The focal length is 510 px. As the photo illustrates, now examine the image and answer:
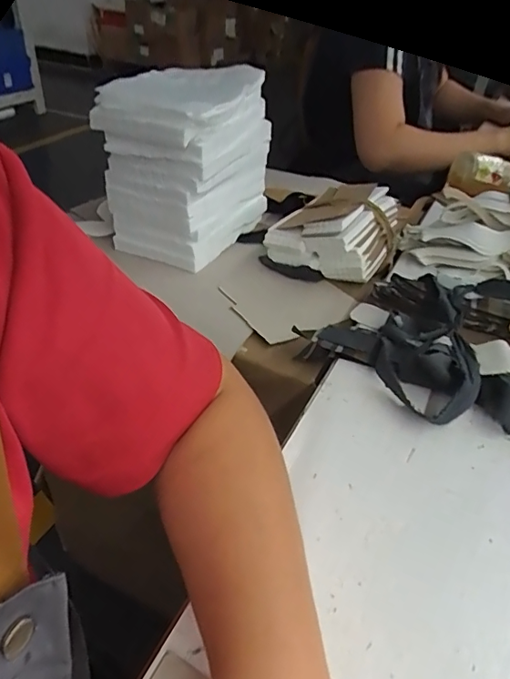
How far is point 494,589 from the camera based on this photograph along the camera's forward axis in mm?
315

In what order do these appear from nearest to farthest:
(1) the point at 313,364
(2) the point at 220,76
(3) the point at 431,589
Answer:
(3) the point at 431,589 < (1) the point at 313,364 < (2) the point at 220,76

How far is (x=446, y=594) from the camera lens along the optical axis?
310mm

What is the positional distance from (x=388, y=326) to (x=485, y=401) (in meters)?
0.111

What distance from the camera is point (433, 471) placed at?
1.254ft

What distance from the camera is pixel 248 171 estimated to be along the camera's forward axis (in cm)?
63.8

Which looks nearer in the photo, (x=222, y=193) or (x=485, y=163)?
(x=222, y=193)

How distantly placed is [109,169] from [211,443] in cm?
43.7

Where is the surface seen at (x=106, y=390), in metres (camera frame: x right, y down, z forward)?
(-0.070, 0.024, 0.241)

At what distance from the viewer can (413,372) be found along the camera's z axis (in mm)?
444

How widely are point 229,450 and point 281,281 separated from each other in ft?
1.252

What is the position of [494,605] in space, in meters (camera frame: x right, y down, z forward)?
(0.143, 0.159, 0.307)

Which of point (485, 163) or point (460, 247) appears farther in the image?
point (485, 163)

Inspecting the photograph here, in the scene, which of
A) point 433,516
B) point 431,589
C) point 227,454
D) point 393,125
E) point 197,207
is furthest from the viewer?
point 393,125

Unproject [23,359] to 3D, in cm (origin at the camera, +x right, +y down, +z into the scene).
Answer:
(-9.4, 0.8, 20.8)

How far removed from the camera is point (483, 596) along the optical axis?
31.2 cm

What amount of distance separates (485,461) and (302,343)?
7.40 inches

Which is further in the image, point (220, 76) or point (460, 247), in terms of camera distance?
point (220, 76)

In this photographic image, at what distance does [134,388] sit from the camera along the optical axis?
0.252 metres

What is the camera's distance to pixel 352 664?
0.914 ft

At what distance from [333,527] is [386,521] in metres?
0.036

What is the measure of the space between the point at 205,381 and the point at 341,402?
176mm

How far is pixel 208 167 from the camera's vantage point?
0.555m
